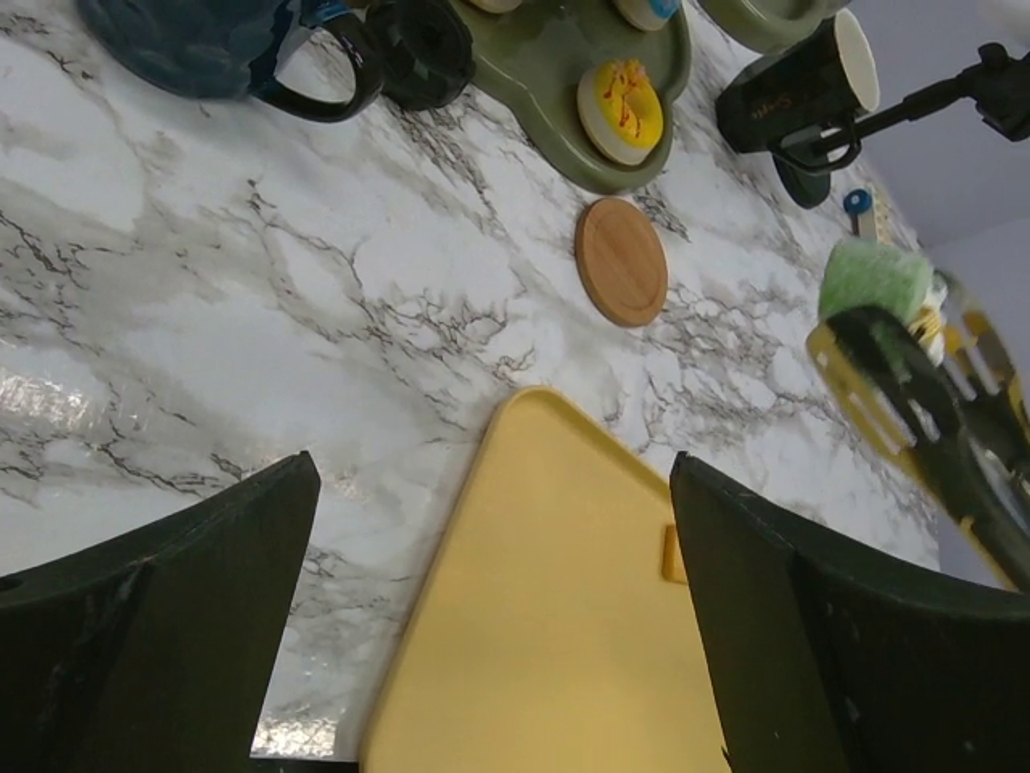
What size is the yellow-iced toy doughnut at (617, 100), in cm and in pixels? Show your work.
Actual size ≈ 6.6 cm
Edges: (598, 66), (644, 158)
Size in the image = √((644 − 598)² + (158 − 66)²) = 103 px
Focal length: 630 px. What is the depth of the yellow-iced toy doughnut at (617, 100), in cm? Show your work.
Depth = focal length × actual size / size in the image = 630 × 6.6 / 103 = 40.4 cm
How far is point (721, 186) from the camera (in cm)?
54.9
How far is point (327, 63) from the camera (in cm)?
30.6
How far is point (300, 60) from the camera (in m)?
0.297
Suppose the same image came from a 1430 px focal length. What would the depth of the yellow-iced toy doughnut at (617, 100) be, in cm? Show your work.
Depth = focal length × actual size / size in the image = 1430 × 6.6 / 103 = 91.6 cm
